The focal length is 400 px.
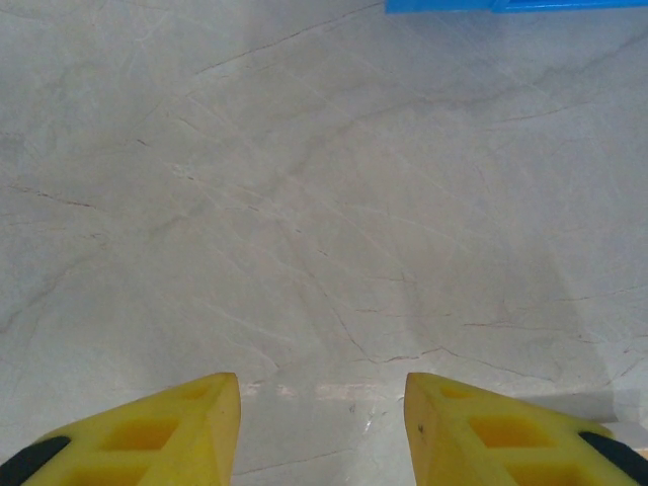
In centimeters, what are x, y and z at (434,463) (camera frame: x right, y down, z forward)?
(2.1, 4.0, 7.2)

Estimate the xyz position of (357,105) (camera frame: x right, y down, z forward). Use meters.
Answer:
(0.018, -0.063, 0.180)

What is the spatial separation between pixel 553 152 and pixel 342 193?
99mm

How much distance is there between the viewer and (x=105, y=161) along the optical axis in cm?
18.6

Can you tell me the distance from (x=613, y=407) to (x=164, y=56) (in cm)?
27.8

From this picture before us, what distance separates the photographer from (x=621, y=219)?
0.186 meters

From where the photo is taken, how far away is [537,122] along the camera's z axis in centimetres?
18.0

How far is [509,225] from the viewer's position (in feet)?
0.614

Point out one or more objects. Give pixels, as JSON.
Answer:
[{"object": "tray", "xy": [506, 5]}]

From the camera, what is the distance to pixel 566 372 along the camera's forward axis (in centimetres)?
19.8

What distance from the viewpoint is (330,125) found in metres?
0.181

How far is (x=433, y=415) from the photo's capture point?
0.234ft

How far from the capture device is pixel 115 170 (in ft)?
0.611

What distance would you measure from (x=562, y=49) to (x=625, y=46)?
2.7 cm

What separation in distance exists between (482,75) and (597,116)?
0.185 feet
